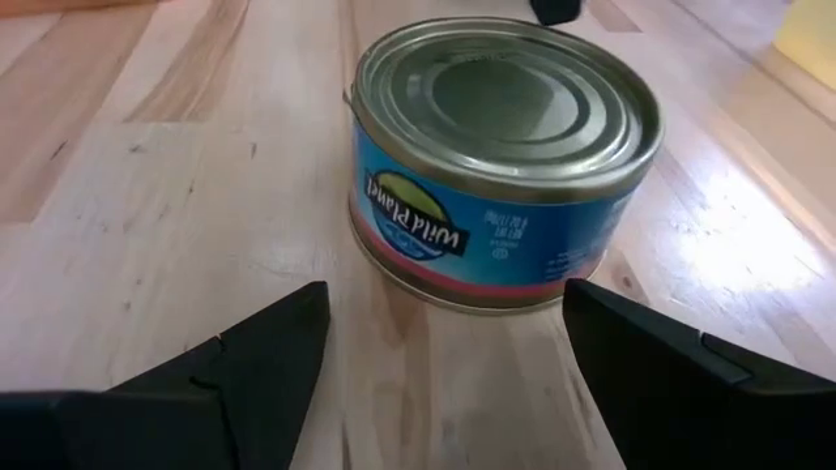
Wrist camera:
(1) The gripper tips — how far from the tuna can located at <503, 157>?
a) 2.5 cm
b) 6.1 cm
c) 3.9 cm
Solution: c) 3.9 cm
